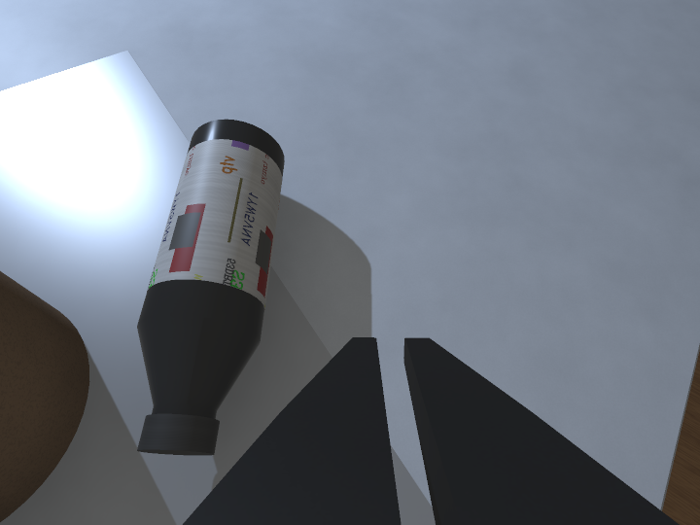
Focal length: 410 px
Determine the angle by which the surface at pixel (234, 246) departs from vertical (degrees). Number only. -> 58
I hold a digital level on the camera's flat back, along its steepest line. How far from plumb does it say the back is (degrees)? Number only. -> 61
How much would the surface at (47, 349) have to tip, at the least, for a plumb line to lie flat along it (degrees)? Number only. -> 1
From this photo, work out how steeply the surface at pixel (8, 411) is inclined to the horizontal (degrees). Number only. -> 89
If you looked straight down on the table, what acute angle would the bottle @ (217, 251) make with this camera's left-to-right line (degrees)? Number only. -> 89
